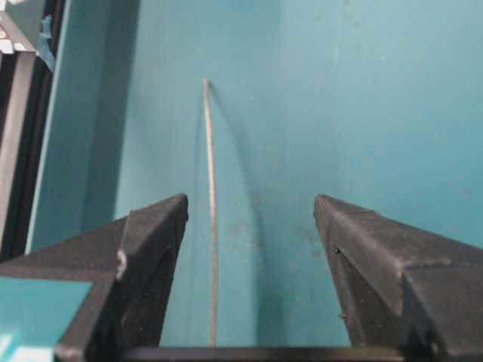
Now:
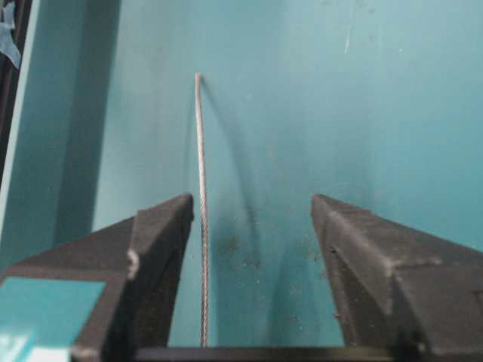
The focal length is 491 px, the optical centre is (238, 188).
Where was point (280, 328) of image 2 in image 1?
[278, 300]
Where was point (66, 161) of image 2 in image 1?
[91, 155]
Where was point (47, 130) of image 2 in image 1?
[74, 127]
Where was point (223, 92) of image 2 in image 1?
[229, 95]
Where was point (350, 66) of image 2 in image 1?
[340, 73]
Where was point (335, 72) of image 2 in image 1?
[327, 78]
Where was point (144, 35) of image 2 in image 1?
[160, 46]
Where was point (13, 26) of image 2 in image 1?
[49, 36]
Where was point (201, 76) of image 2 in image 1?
[210, 81]
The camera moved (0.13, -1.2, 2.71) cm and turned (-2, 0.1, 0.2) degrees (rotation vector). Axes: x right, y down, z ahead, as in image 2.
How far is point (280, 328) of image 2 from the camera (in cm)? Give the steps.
Match in image 1: (278, 300)
Lens distortion: small
Corrected for the turn = (278, 300) rotated by (2, -0.1, -0.2) degrees = (277, 282)
Parallax in y = 282 - 328 = -46 px
Pixels from centre = 282 - 188 = 94 px
Depth = (focal length * move down - pixels from centre * move ahead) / parallax = (491 * (-1.2) - 94 * 2.71) / (-46) = (-589.2 - 254.74) / (-46) = -843.94 / (-46) = 18.3 cm
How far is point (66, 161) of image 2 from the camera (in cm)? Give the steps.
Match in image 1: (91, 155)
Lens distortion: small
Corrected for the turn = (91, 155) rotated by (2, -0.1, -0.2) degrees = (89, 138)
Parallax in x = 89 - 66 = 23 px
Pixels from centre = 89 - 238 = -149 px
Depth = (focal length * move right - pixels from centre * move ahead) / parallax = (491 * 0.13 - (-149) * 2.71) / 23 = (63.83 - (-403.79)) / 23 = 467.62 / 23 = 20.3 cm
